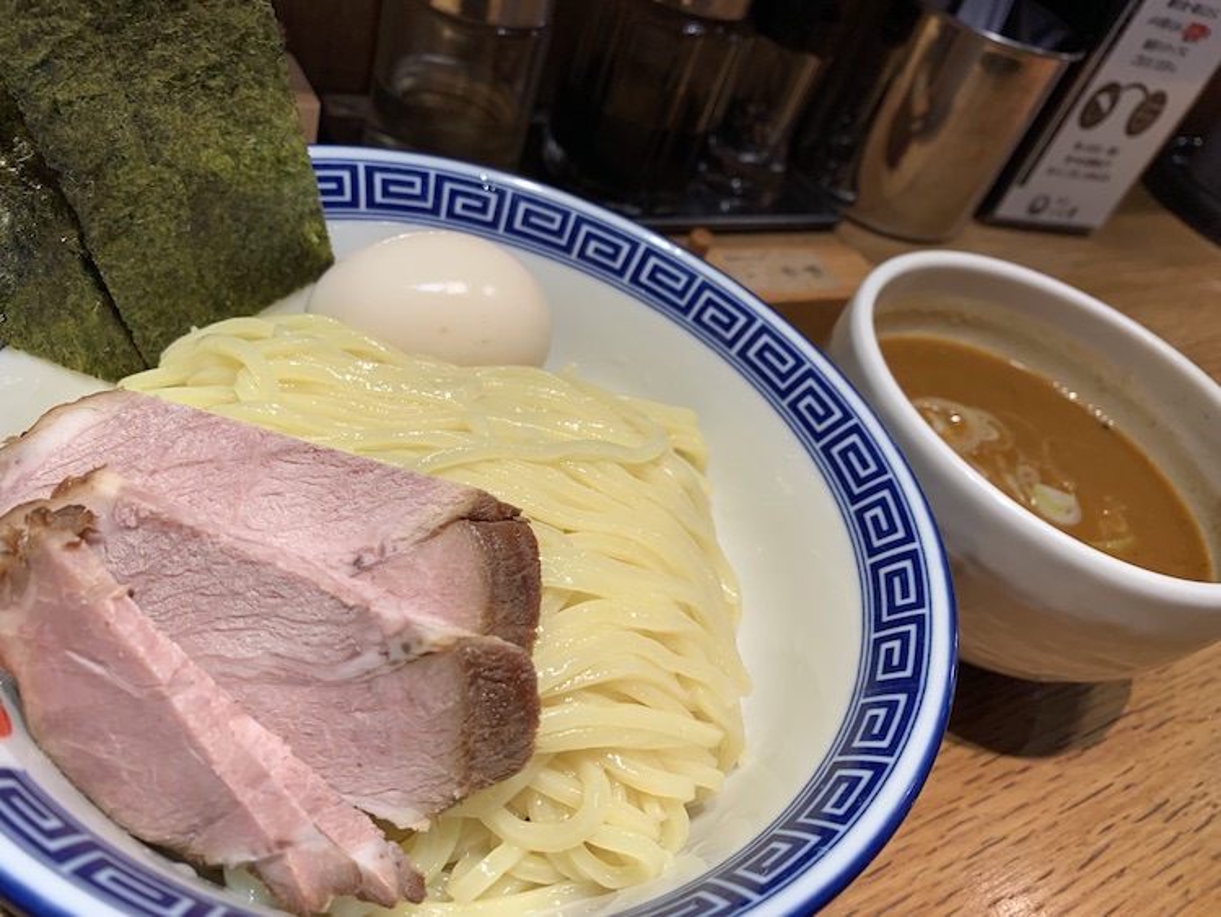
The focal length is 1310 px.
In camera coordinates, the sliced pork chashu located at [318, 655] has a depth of 224mm.
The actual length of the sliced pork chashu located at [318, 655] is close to 92mm.
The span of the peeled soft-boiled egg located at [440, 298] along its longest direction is 53mm.
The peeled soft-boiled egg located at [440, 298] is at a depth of 299mm.
